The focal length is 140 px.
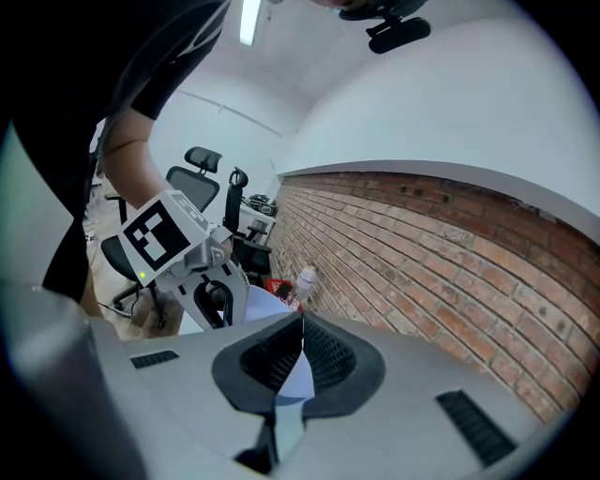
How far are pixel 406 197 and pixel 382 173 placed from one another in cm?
23.4

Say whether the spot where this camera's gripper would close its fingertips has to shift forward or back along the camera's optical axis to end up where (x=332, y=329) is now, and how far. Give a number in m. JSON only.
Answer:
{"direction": "back", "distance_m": 0.028}

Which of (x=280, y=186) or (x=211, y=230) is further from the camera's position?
(x=280, y=186)

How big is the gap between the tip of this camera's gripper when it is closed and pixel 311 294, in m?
0.831

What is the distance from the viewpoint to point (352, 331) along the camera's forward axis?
0.242ft

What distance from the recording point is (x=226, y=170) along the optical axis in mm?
2324

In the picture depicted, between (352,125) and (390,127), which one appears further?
(352,125)

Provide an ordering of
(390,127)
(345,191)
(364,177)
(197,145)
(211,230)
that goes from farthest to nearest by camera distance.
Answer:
(197,145)
(345,191)
(364,177)
(390,127)
(211,230)

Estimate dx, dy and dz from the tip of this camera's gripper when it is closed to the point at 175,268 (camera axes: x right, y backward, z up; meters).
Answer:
(-0.133, -0.020, 0.021)

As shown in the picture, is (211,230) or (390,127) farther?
(390,127)

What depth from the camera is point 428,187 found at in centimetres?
46.1

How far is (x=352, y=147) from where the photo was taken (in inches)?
30.17

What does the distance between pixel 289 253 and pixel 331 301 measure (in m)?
0.714

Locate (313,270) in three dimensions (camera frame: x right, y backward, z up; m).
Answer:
(0.065, -0.781, -0.173)

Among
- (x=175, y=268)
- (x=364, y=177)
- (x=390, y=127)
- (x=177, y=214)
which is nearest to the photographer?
(x=177, y=214)

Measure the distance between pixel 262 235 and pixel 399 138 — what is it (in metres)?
1.970

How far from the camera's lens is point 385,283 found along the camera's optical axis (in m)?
0.520

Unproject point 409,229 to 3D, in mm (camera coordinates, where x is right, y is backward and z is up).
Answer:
(441, -504, 42)

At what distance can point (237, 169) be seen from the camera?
114.3 cm

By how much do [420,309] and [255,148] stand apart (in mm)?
3129

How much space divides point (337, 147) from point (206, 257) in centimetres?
111.9

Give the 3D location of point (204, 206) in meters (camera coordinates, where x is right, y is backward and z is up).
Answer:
(-0.785, -1.006, 0.266)

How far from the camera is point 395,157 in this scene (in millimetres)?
483

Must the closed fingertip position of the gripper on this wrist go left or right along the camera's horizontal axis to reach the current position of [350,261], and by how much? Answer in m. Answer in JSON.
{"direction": "right", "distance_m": 0.259}

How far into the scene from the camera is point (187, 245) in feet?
0.383

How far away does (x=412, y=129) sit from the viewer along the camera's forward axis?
16.64 inches

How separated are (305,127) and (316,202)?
1.786 metres
